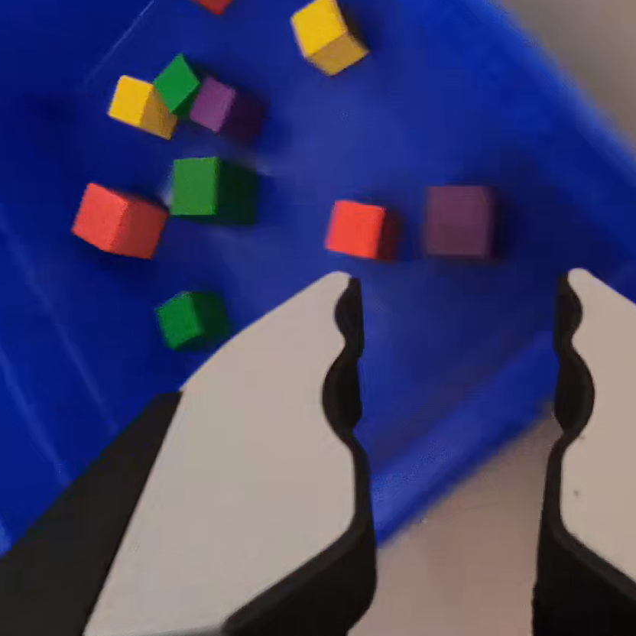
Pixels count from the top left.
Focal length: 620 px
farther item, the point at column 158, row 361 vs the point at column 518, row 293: the point at column 158, row 361
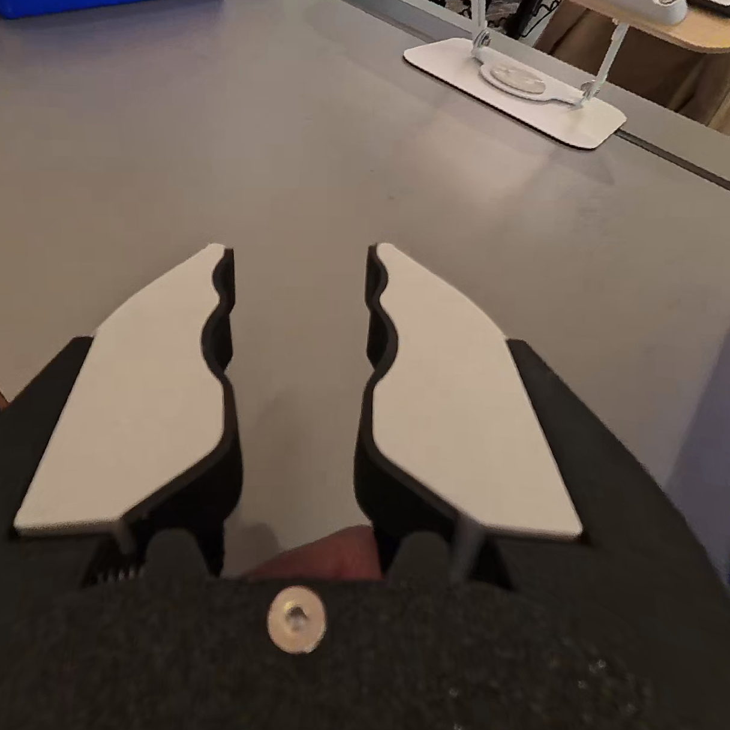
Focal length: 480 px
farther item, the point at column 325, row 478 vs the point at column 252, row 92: the point at column 252, row 92
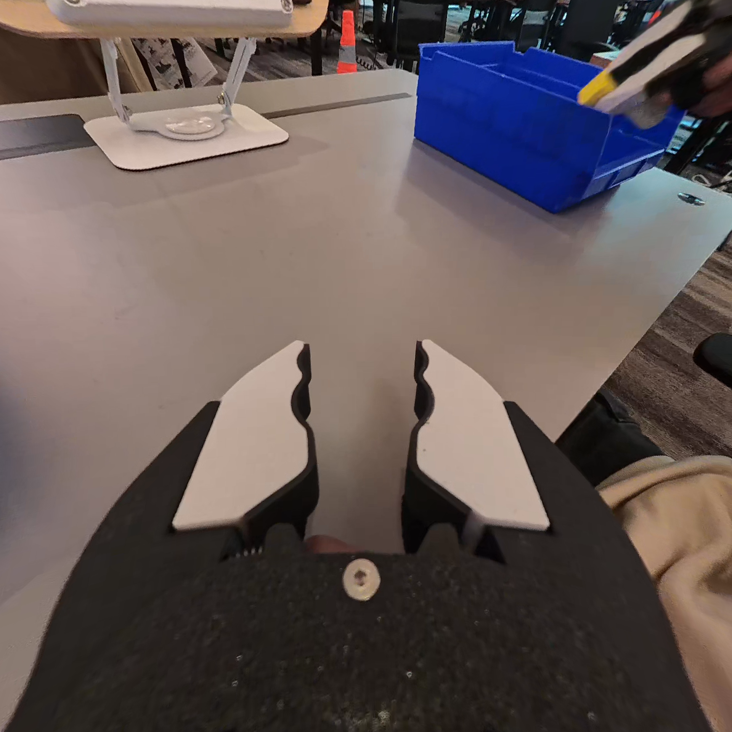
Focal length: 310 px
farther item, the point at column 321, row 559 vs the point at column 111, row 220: the point at column 111, row 220
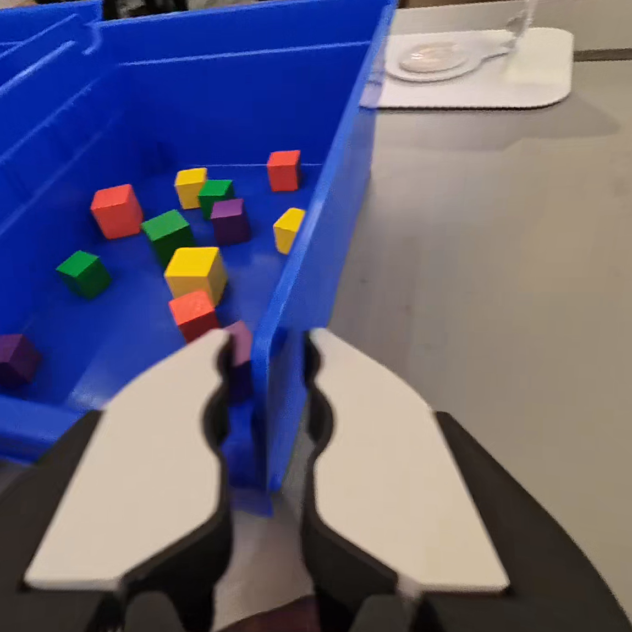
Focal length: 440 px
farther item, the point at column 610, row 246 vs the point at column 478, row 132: the point at column 478, row 132
